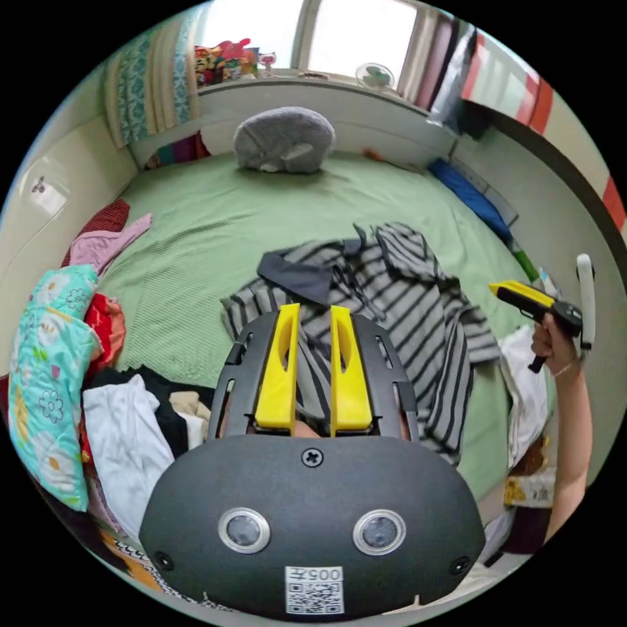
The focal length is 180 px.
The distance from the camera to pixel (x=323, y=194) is 598 millimeters.
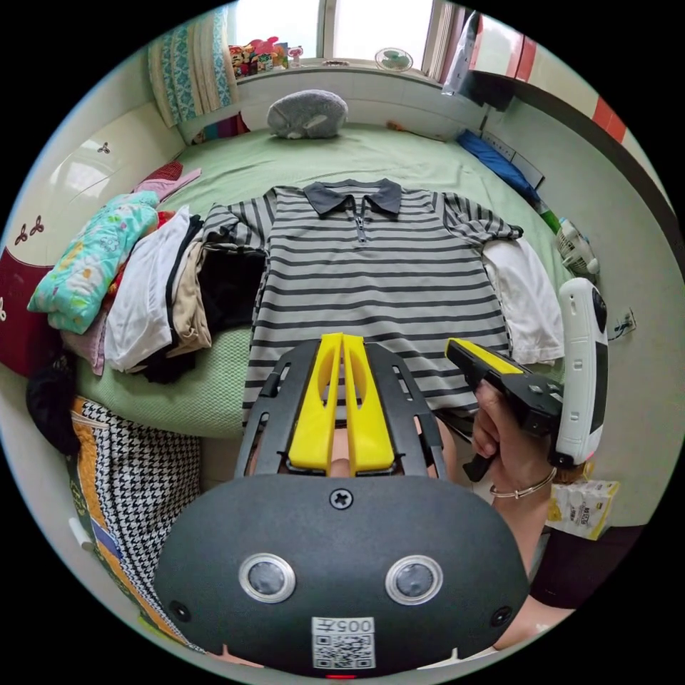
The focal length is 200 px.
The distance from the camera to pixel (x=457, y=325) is 370 millimeters.
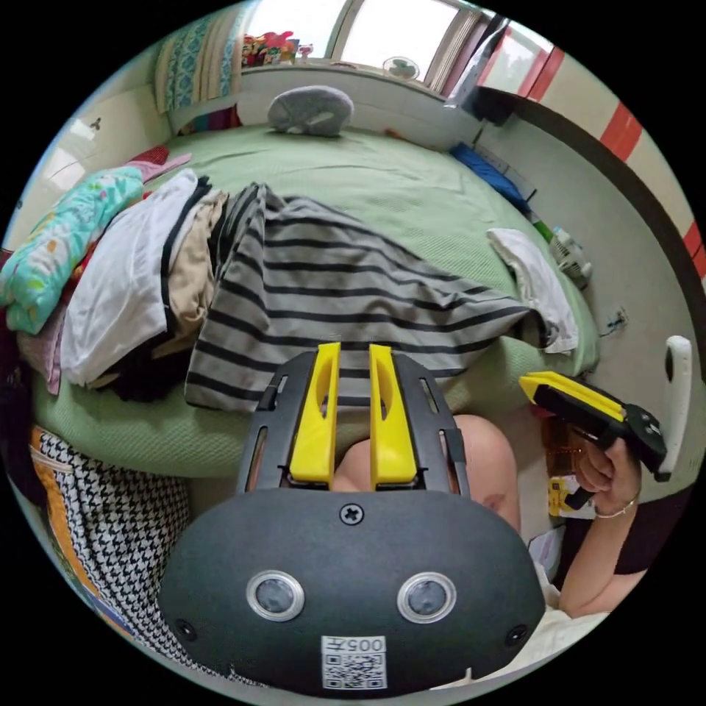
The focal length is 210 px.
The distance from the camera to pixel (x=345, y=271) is 274 millimeters.
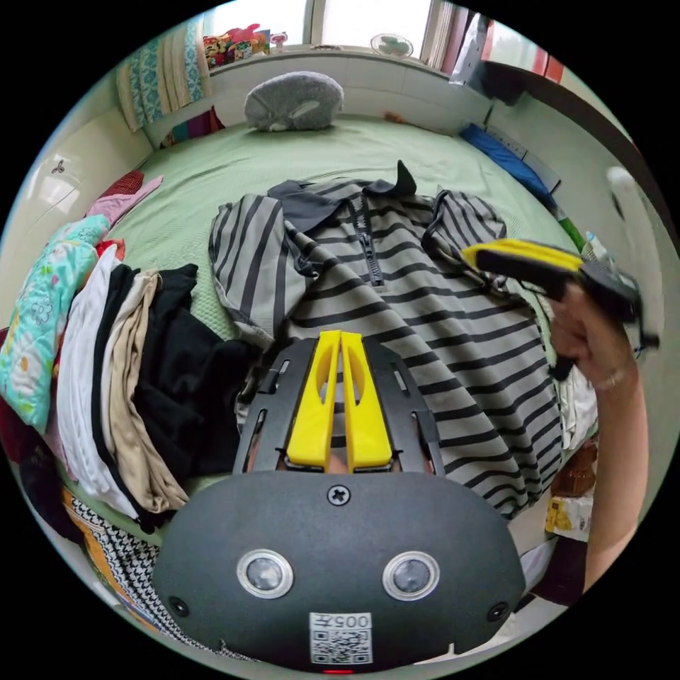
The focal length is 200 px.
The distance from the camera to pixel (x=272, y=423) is 71 millimeters.
